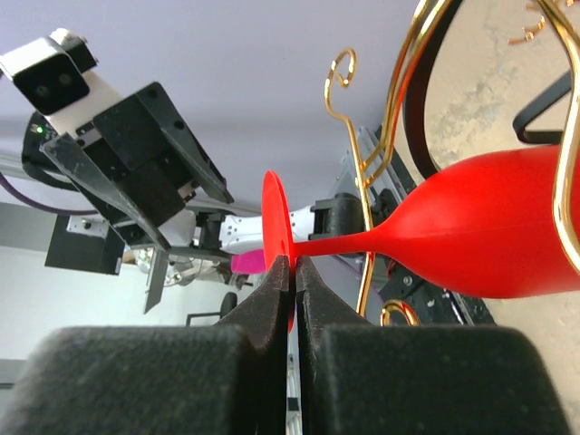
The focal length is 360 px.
Pixel [300, 141] appears at a camera distance of 78.4 centimetres.
Judging by eye, pixel [272, 198] is 16.6 centimetres from the camera.
Measured in 3D, the distance from pixel [272, 198] to pixel [16, 144] is 75.7 centimetres.
Of pixel [468, 258] and pixel [16, 144], the one in front from the camera's view is pixel [468, 258].
The extra depth of pixel [138, 321] over pixel [541, 256] is 257.5 centimetres.
In camera coordinates, pixel [285, 250] has a depth of 15.0 centimetres.
